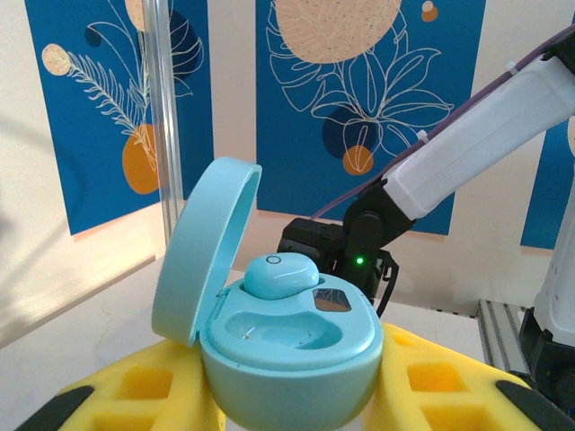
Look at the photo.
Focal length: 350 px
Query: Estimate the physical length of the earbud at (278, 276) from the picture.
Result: 0.8 in
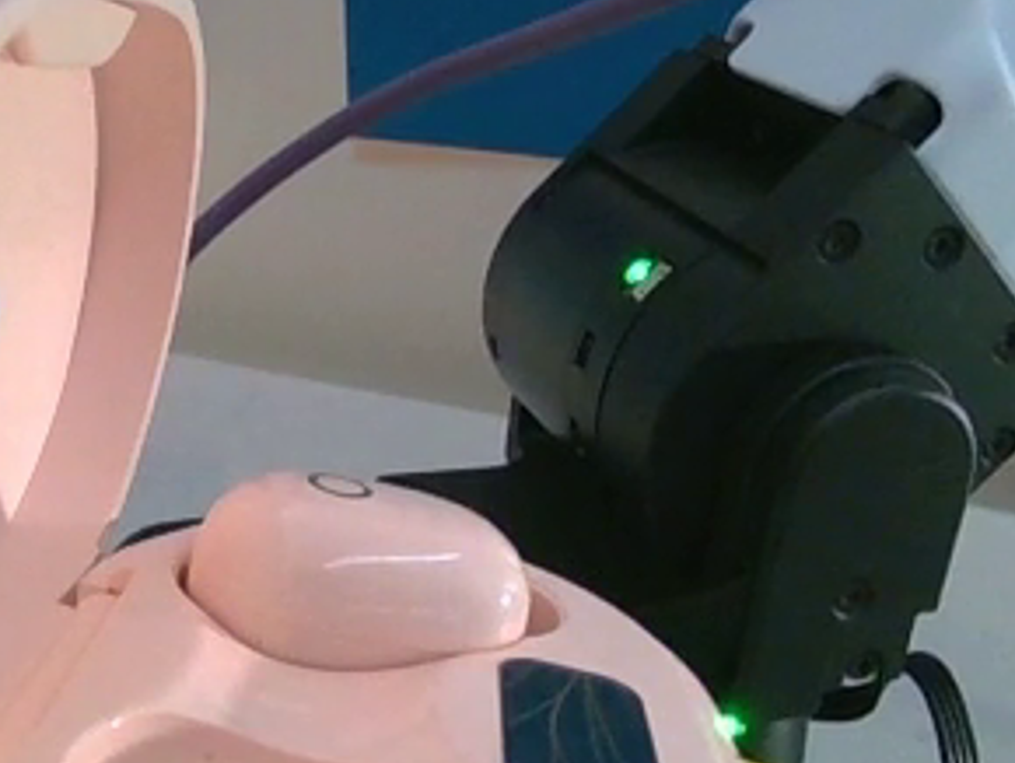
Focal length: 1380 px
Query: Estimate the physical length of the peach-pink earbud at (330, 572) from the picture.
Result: 0.9 in
